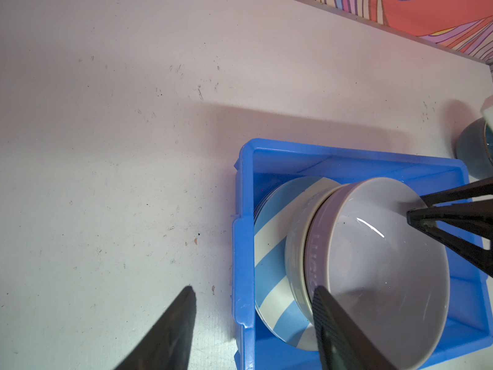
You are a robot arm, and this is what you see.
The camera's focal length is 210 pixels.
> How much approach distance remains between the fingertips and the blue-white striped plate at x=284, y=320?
It's 0.087 m.
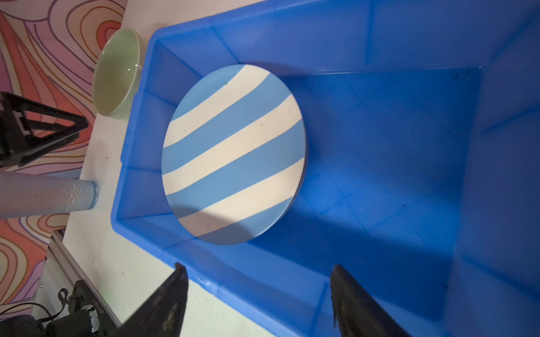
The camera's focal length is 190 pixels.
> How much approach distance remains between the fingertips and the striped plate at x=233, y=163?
It's 0.142 m.
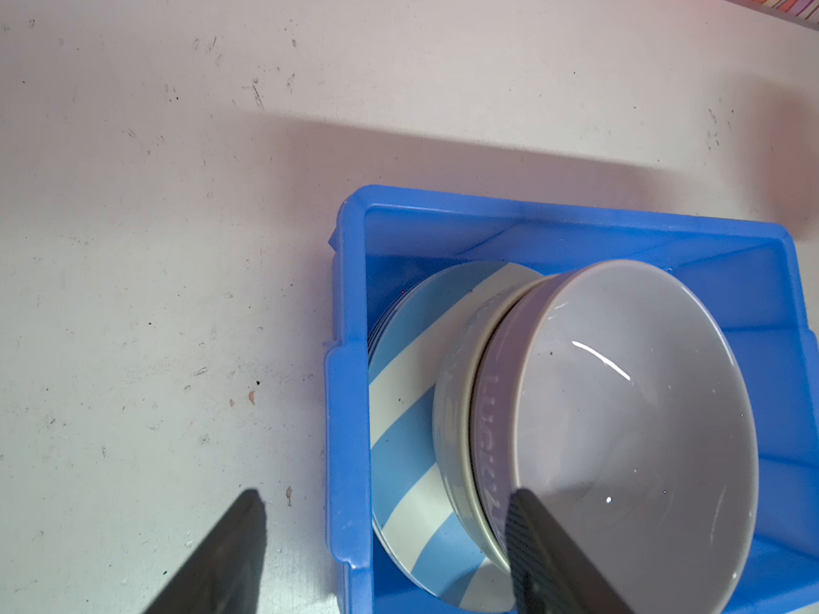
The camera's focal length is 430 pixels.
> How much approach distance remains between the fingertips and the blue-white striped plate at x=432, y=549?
It's 0.092 m.
